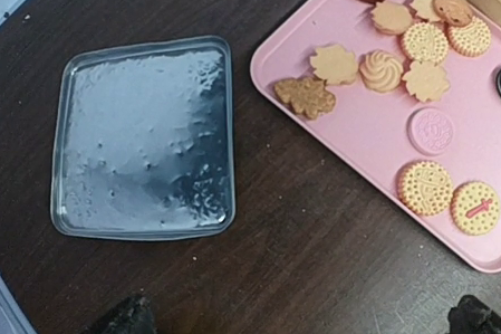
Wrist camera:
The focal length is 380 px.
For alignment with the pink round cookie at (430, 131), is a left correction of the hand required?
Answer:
no
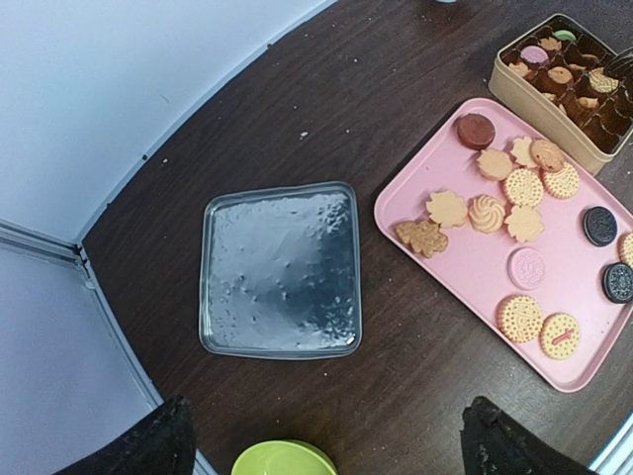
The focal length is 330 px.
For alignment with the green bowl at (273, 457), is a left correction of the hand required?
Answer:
yes
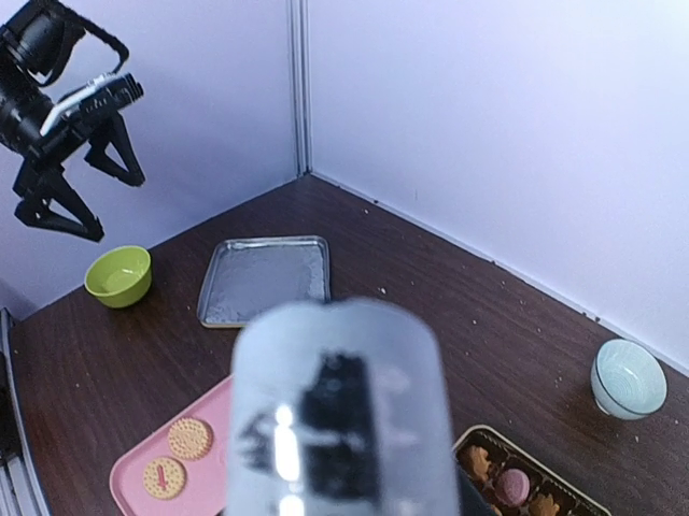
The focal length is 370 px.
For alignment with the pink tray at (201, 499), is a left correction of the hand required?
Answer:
yes
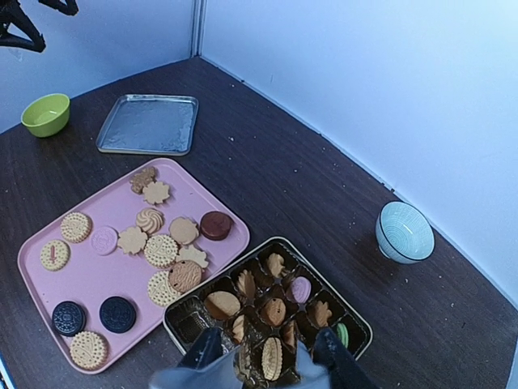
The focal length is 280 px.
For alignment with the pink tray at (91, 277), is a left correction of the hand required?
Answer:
yes
